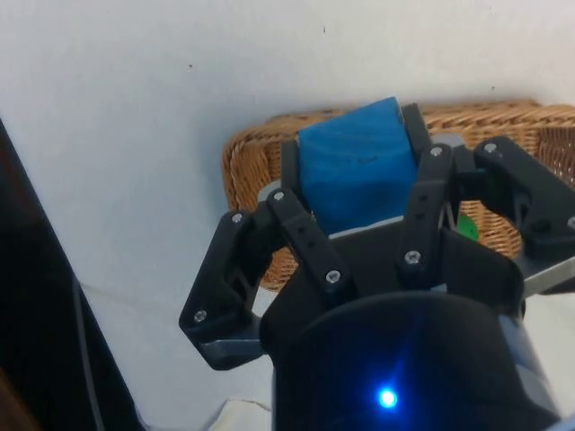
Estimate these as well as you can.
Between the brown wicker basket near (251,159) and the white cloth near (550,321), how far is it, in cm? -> ~40.5 cm
